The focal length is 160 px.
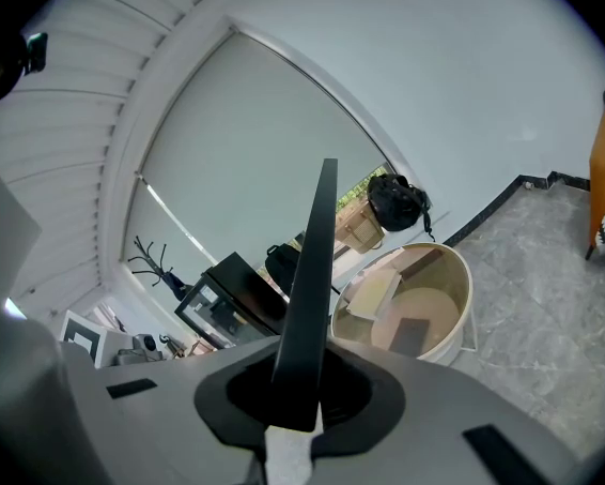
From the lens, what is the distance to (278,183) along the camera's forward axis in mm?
1283

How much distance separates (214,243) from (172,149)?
109.8cm

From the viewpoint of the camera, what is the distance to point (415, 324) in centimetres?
62.1

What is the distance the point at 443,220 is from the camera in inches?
37.02

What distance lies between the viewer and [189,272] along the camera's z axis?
1700mm

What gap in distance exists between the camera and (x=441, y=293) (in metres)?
0.61

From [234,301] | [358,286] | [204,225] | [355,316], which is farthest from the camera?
[204,225]

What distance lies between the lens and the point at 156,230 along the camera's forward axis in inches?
63.49

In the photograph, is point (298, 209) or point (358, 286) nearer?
point (358, 286)

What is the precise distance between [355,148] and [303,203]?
1.945 ft

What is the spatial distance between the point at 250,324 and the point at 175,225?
142.6 centimetres

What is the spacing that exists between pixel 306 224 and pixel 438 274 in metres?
1.00

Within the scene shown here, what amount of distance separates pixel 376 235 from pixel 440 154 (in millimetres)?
719

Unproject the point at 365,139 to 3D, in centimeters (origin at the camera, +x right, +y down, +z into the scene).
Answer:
(46.6, -78.1, 107.8)

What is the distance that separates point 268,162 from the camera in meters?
1.24

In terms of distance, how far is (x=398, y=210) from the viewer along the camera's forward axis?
90.3 centimetres

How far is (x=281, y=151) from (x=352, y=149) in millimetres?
542

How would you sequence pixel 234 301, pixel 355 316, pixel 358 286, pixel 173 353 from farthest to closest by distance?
pixel 173 353, pixel 234 301, pixel 358 286, pixel 355 316

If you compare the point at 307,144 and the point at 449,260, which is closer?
the point at 449,260

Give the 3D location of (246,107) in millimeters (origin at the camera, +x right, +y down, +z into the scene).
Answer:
(-466, -1132, 1115)

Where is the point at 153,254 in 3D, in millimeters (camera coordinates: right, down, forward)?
(-2006, 124, 1730)

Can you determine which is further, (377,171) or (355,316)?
(377,171)

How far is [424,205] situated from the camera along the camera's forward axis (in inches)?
35.89
